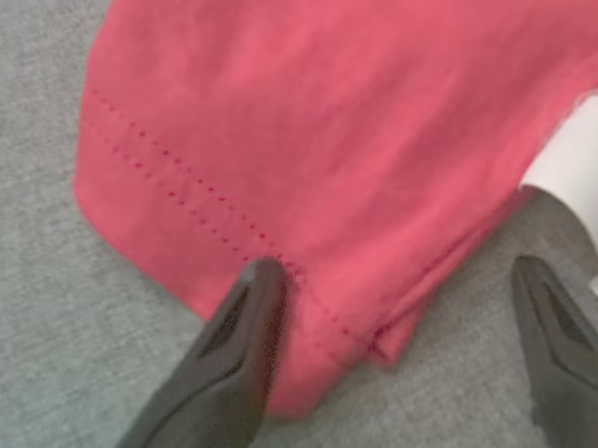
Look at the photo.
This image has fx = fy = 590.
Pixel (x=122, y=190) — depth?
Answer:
11.0 cm
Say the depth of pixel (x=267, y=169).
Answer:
10.8 cm
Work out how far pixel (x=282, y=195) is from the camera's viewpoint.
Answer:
10.6 cm
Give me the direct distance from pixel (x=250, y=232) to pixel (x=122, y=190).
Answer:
2.4 cm
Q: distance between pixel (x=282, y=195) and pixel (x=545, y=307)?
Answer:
4.9 cm
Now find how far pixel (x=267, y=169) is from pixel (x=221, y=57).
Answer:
2.4 cm
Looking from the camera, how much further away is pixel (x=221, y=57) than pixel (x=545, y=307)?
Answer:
2.8 cm
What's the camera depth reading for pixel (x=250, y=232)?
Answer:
10.6 cm
